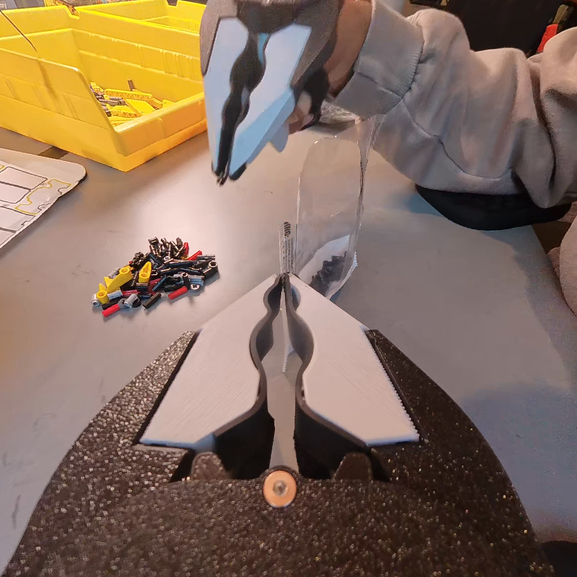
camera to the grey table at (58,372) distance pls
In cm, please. Approx. 18.7 cm.
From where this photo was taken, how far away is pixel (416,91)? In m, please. Approx. 0.290 m.
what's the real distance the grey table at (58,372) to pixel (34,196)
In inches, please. Approx. 8.6 in.
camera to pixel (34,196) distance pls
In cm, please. Approx. 30.4 cm.
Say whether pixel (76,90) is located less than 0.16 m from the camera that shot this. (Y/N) N.
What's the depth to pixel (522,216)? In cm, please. Approx. 33.5 cm.
